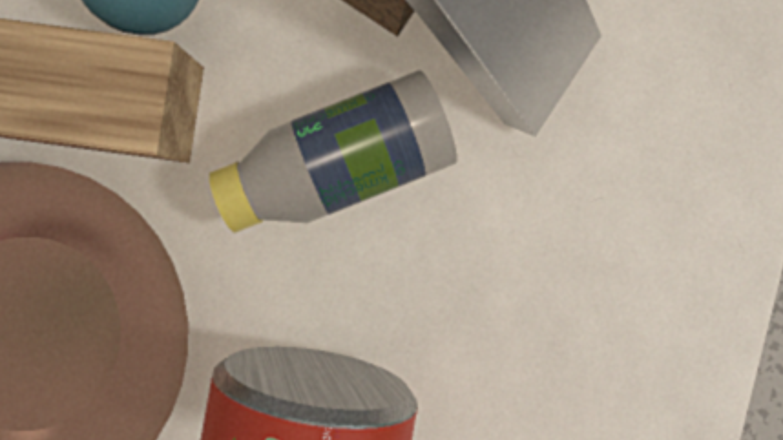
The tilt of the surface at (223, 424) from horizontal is 46 degrees.
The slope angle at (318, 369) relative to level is 90 degrees.
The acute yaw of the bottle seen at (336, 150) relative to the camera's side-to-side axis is 22 degrees.
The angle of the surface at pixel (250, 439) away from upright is 64 degrees.
